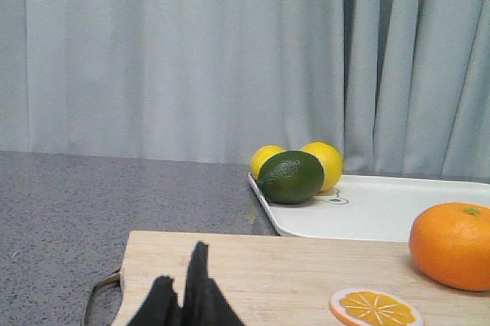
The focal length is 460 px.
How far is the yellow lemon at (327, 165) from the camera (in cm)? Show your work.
Actual span ≈ 6.4 cm
Endpoints: (316, 141), (335, 183)
Span in pixels = √((335 - 316)² + (183 - 141)²) = 46 px
Depth = focal length · actual span / span in pixels = 460 · 6.4 / 46 = 64.0 cm
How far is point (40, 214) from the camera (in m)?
0.493
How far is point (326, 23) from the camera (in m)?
0.708
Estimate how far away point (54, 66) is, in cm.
71.8
